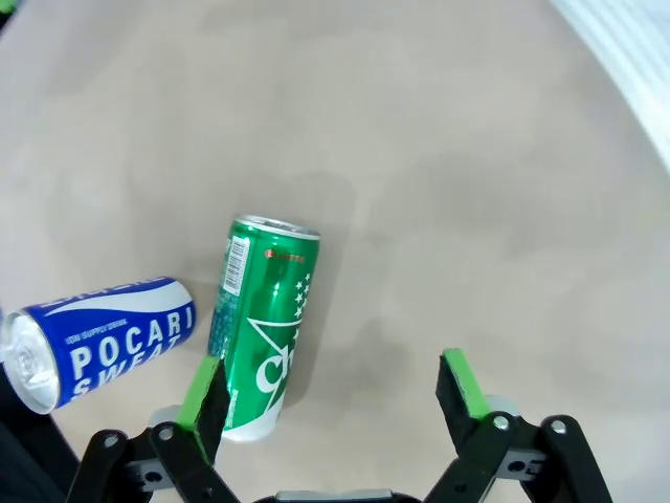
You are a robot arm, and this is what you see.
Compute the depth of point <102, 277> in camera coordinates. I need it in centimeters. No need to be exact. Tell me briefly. In camera coordinates, point <102, 277> has a depth of 27cm.
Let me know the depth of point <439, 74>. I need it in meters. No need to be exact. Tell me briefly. In camera coordinates, point <439, 74> has a depth of 0.21m.
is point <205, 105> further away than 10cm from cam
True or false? true
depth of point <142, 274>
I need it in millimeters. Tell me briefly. The range from the camera to point <142, 274> is 264mm.
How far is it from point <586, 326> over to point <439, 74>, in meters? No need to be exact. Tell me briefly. The estimated distance from point <439, 74> to point <586, 326> is 0.19m.
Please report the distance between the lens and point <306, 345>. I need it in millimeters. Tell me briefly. The depth of point <306, 345> is 242mm.
